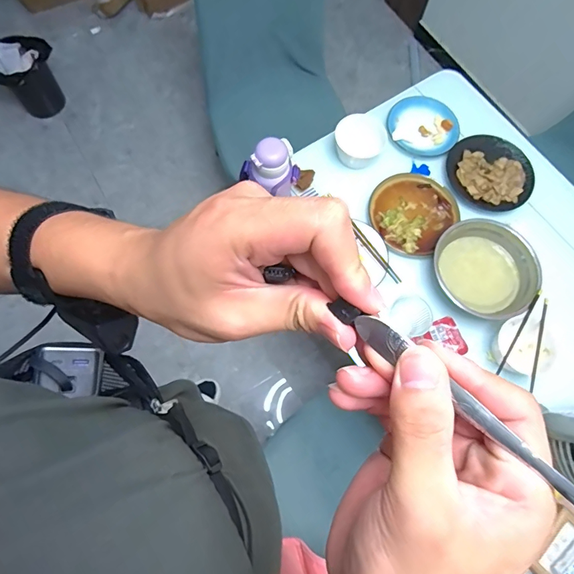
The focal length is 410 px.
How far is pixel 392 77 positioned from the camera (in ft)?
6.902

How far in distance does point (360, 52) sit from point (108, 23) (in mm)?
1276

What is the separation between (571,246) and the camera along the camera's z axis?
3.062 feet

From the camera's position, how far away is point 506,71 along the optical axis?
1.950 meters

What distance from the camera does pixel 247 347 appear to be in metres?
1.575

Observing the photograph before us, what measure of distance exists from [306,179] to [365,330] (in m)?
0.806

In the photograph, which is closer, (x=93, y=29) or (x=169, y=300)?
(x=169, y=300)

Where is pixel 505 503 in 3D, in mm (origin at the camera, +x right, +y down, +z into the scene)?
(88, 87, 165)

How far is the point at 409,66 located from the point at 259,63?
1.068 metres

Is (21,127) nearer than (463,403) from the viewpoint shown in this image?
No

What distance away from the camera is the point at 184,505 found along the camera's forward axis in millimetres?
286

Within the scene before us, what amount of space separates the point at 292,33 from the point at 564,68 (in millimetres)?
1298

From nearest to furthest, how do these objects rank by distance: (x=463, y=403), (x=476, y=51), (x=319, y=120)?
(x=463, y=403), (x=319, y=120), (x=476, y=51)

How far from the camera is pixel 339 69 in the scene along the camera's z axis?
2.052 m

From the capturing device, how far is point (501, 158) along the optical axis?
38.81 inches

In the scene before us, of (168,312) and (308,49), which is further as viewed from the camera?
(308,49)

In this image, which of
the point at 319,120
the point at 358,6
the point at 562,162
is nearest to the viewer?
the point at 562,162

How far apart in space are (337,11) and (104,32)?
1.197 m

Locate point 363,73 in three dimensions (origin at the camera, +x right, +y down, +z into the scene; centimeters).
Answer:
(38.7, -107.7, 207.9)

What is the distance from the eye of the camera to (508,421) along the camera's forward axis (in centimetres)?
17.0

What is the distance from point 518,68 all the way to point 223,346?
6.079ft

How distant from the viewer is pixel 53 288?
27.0 centimetres

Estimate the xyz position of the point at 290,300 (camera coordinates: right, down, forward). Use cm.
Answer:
(0.2, 0.7, 19.7)
